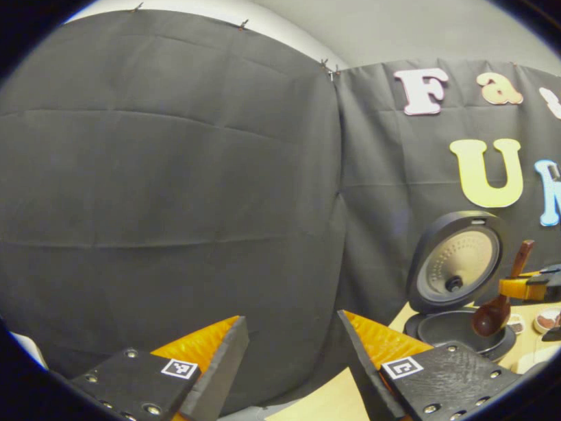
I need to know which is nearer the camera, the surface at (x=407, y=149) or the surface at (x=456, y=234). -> The surface at (x=456, y=234)
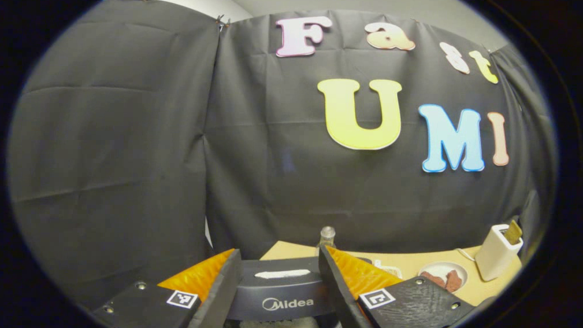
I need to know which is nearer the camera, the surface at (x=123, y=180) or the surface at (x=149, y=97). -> The surface at (x=123, y=180)
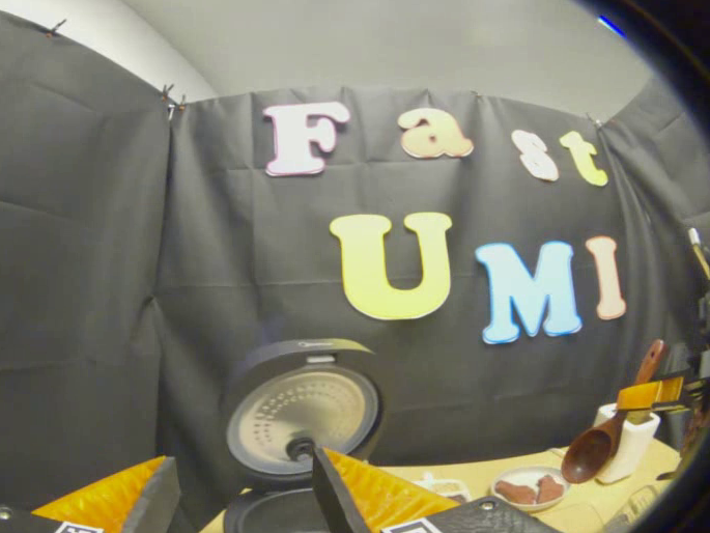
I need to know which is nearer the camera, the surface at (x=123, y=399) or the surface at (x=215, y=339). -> The surface at (x=123, y=399)
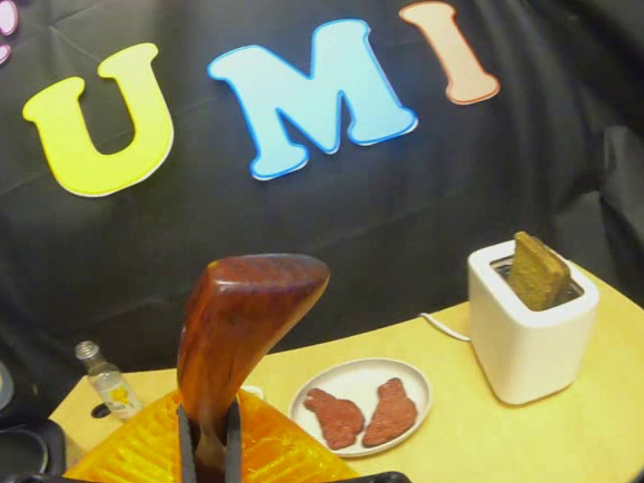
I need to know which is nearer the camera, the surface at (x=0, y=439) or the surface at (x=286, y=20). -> The surface at (x=0, y=439)
